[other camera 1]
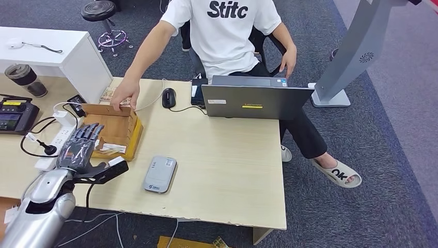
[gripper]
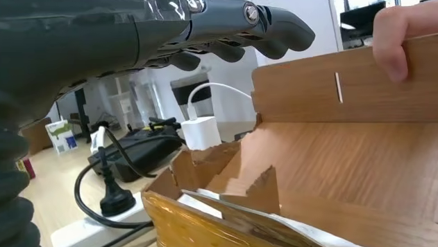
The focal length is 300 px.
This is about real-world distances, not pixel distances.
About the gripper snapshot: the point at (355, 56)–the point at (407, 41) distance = 3.7 centimeters
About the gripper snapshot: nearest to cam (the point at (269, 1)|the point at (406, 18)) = The point at (406, 18)
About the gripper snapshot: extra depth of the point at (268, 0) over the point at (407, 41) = 21.4 centimeters
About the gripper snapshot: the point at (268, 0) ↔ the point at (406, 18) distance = 24.5 centimeters
